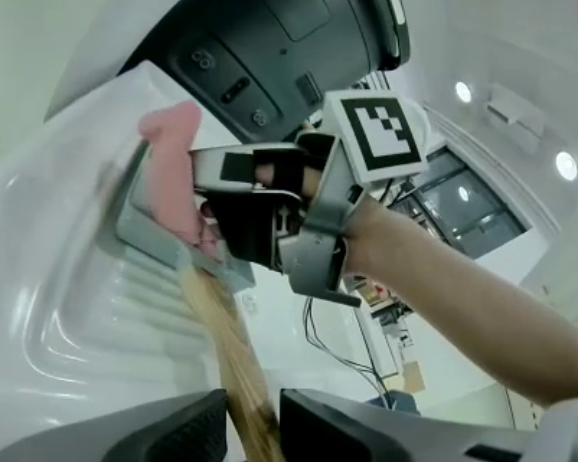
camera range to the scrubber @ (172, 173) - 13.9 centimeters.
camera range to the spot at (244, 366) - 9.5 centimeters.
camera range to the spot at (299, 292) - 15.8 centimeters.
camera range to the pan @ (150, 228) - 14.8 centimeters.
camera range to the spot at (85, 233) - 10.5 centimeters.
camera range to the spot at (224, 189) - 14.8 centimeters.
